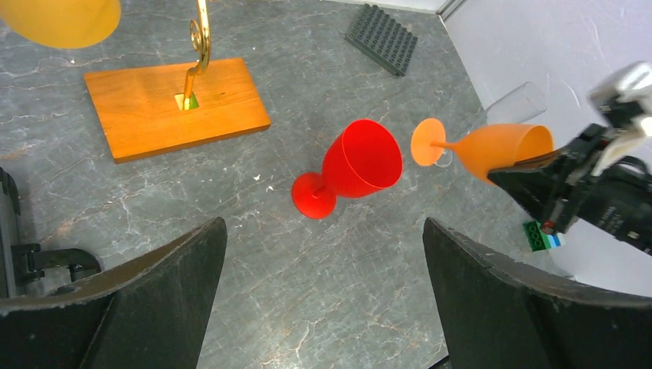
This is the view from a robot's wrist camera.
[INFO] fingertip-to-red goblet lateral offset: Right by 45 millimetres.
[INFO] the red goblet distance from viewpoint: 436 millimetres.
